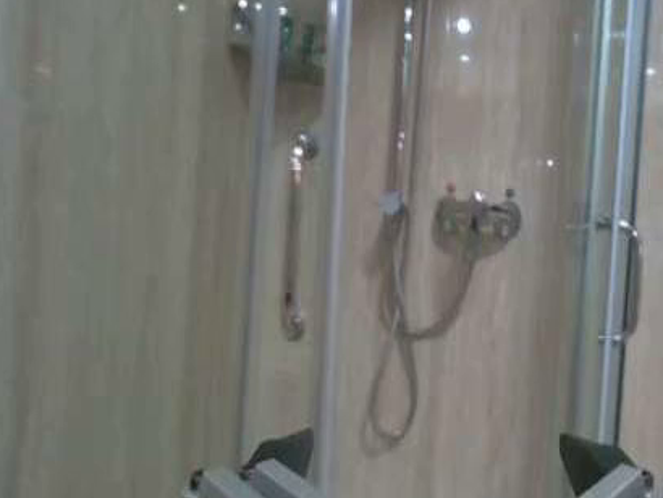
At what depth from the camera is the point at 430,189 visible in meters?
1.290

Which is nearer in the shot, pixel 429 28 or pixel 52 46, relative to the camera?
pixel 52 46

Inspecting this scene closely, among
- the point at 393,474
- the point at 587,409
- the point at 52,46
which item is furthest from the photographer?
the point at 393,474

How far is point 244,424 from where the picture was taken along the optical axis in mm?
607

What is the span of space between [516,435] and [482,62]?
27.02 inches

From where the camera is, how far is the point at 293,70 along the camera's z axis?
0.617 meters

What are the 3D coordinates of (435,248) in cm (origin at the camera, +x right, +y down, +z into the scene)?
(25.7, -0.2, 127.3)

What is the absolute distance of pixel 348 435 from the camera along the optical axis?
128.9 cm

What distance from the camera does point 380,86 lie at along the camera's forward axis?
1.333 m

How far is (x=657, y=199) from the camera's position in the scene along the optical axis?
1.152 meters

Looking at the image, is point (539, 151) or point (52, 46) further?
point (539, 151)

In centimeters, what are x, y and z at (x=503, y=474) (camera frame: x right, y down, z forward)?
(40.3, 39.7, 118.1)

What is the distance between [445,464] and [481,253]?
0.390 metres

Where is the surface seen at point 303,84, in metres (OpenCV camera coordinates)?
(-0.029, -0.139, 0.616)

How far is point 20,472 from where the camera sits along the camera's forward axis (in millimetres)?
691

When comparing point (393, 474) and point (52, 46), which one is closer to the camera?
point (52, 46)

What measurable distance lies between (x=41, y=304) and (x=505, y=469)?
3.142 ft

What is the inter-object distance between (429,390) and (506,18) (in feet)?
2.337

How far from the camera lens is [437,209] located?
1278 mm

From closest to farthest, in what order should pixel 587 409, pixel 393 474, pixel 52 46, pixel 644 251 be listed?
1. pixel 52 46
2. pixel 587 409
3. pixel 644 251
4. pixel 393 474

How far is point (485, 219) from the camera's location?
1.232 metres

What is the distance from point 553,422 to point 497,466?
0.503ft

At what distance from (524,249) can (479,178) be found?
0.561 ft
